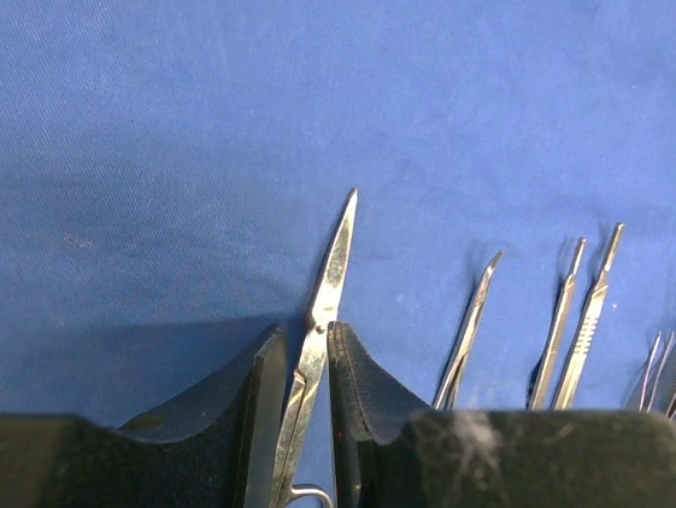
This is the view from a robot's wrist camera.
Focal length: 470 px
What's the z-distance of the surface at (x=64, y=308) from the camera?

Looking through the camera, the surface at (x=64, y=308) is about 12.2 cm away.

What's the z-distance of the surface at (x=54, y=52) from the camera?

Looking through the camera, the surface at (x=54, y=52) is about 11.6 cm away.

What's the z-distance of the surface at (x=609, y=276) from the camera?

Looking through the camera, the surface at (x=609, y=276) is about 23.6 cm away.

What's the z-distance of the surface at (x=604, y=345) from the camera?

Looking through the camera, the surface at (x=604, y=345) is about 24.1 cm away.

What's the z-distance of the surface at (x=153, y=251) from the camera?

Looking through the camera, the surface at (x=153, y=251) is about 13.1 cm away.

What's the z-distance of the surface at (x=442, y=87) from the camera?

Looking through the camera, the surface at (x=442, y=87) is about 17.3 cm away.

